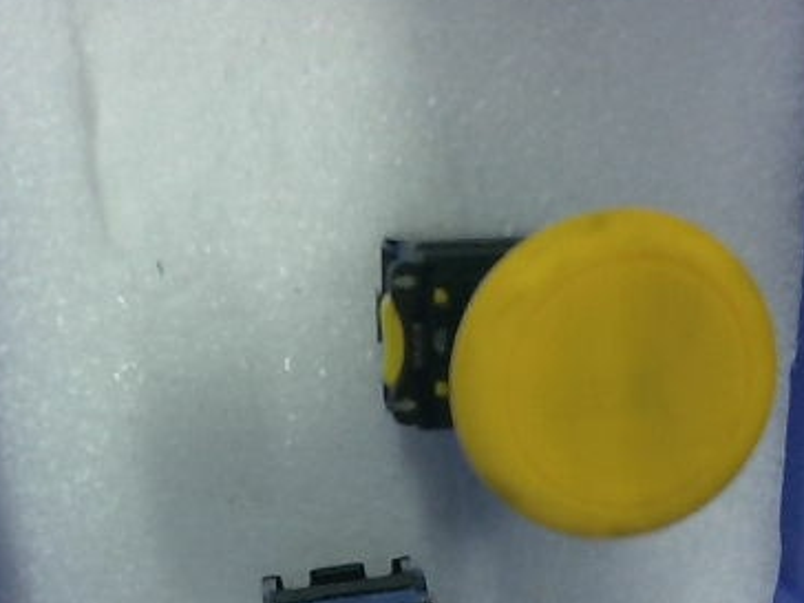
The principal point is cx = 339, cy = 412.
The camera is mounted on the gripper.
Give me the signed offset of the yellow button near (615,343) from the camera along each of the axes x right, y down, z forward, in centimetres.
(3.1, -0.8, 11.4)

